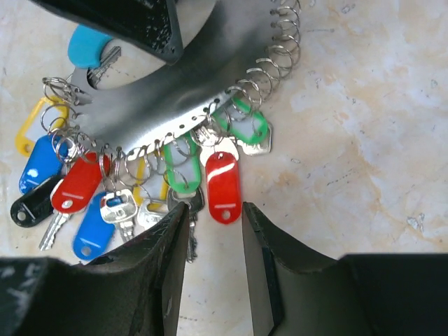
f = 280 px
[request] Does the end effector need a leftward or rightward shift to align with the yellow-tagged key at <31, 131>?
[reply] left
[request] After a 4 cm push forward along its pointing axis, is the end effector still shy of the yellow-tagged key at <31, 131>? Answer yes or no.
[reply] yes
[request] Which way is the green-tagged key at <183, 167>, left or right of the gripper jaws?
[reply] left
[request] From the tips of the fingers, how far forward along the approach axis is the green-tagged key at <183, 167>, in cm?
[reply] 4.2 cm
